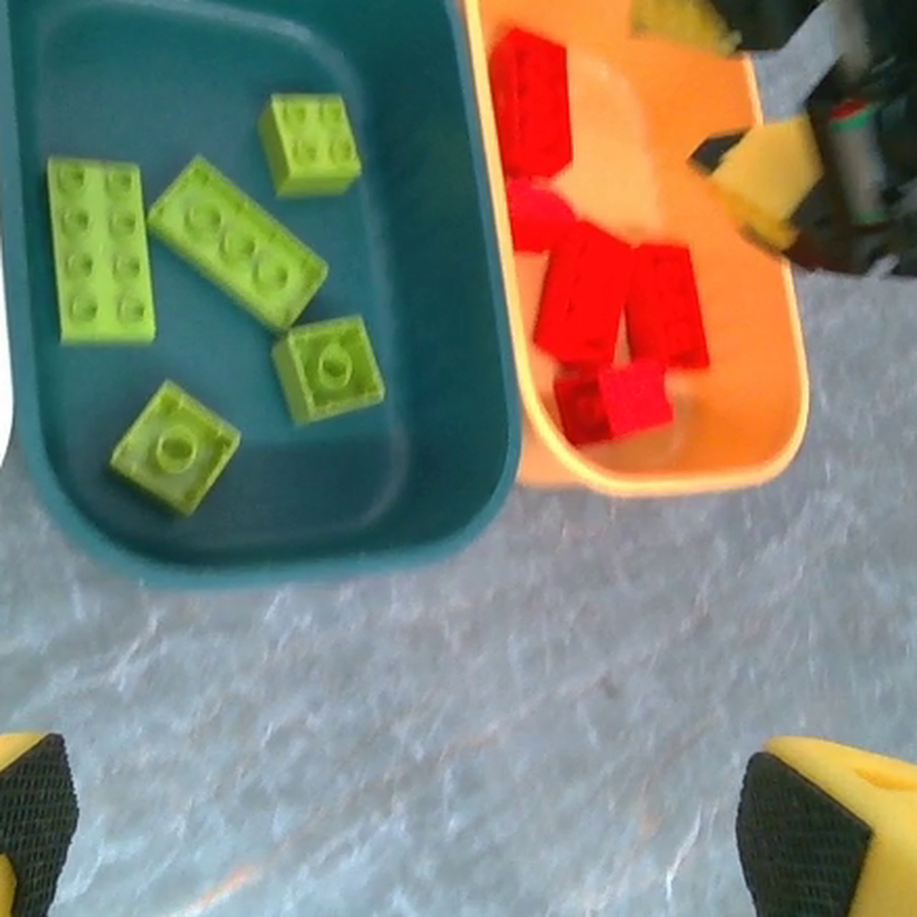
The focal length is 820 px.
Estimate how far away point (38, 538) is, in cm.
27.5
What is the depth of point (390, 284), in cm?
34.4
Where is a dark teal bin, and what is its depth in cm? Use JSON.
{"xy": [153, 67], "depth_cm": 31.4}
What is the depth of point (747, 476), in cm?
34.3
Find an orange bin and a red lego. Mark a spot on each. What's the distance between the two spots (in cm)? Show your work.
Orange bin: at (649, 98), depth ≈ 42.5 cm
Red lego: at (528, 63), depth ≈ 37.6 cm
Difference in the image plane ≈ 7.1 cm
Depth difference = 42.5 - 37.6 = 4.9 cm
Distance = √(difference in the image plane² + depth difference²) = √(7.1² + 4.9²) = 8.6 cm
